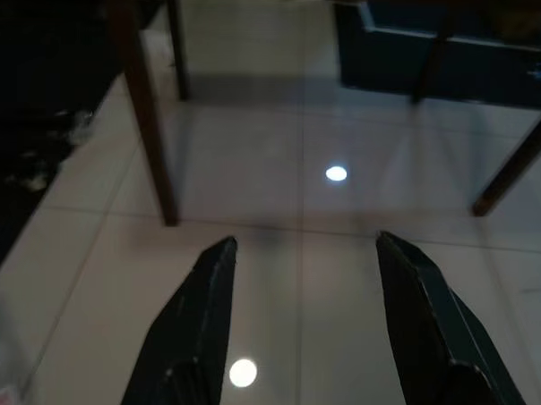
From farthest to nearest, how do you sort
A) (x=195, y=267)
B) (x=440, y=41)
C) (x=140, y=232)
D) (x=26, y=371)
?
1. (x=440, y=41)
2. (x=140, y=232)
3. (x=26, y=371)
4. (x=195, y=267)

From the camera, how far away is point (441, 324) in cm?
7.2

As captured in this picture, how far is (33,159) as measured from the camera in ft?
3.353

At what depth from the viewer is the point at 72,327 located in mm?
858

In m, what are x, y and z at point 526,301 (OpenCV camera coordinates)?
(0.674, 0.262, 0.956)

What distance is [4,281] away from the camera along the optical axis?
0.915 metres

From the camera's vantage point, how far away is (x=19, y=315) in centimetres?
86.9

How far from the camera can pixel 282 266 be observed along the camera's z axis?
970mm

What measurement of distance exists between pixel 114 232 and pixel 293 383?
60.5 cm

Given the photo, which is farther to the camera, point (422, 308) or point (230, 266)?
point (230, 266)

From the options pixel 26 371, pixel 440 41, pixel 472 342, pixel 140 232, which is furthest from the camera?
pixel 440 41

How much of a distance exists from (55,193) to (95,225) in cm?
17.7

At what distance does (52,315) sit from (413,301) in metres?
0.988

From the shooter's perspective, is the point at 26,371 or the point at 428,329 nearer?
the point at 428,329

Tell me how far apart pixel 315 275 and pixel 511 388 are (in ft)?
3.001

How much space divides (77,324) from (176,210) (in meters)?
0.351

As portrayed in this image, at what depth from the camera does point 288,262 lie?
3.217ft

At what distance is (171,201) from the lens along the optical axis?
93.5 cm

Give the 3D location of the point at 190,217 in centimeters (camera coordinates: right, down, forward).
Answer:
(-22.5, 4.3, 104.6)

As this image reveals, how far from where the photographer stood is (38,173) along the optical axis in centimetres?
102.1

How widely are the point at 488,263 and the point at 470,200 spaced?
0.753ft

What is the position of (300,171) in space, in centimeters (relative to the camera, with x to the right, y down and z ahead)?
(9.8, -10.1, 119.4)

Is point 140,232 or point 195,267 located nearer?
point 195,267
